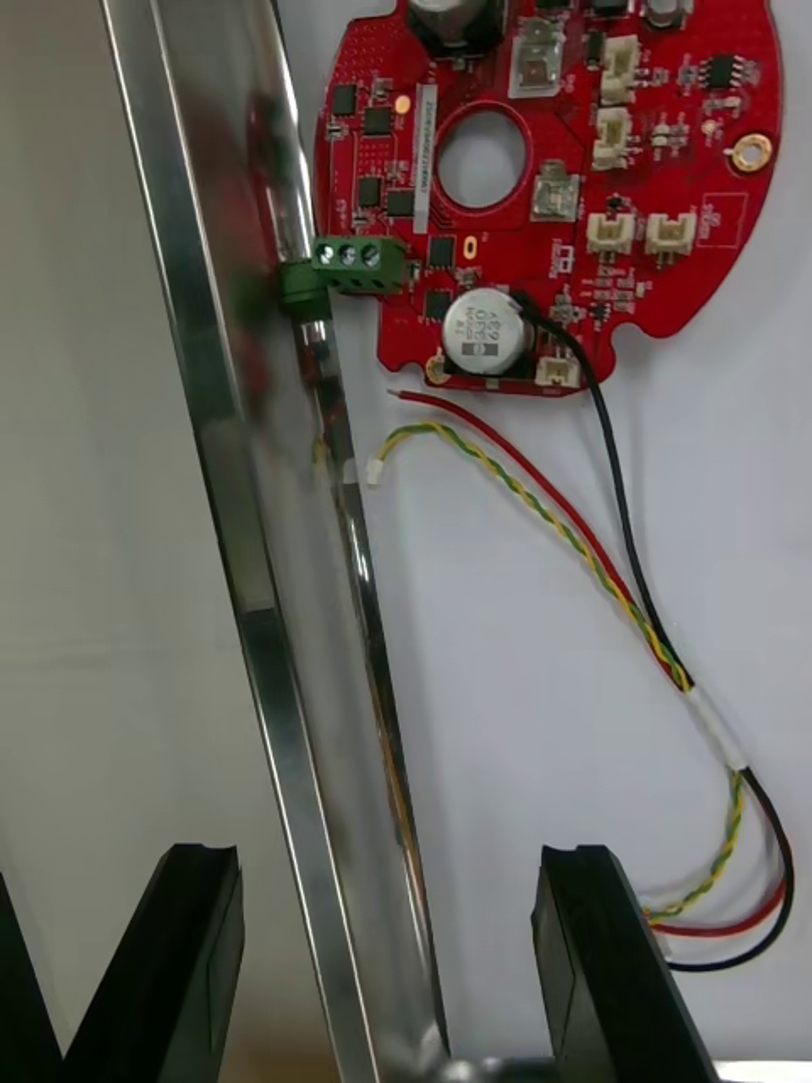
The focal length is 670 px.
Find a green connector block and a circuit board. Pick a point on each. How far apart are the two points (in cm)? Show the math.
Green connector block: at (345, 264), depth ≈ 13.4 cm
Circuit board: at (638, 171), depth ≈ 12.5 cm
Offset in the image plane ≈ 5.8 cm
Depth offset = 13.4 − 12.5 = 0.9 cm
Total distance = √(offset in the image plane² + depth offset²) = √(5.8² + 0.9²) = 5.9 cm
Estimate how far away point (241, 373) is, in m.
0.132
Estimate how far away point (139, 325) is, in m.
0.163
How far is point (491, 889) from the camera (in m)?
0.182
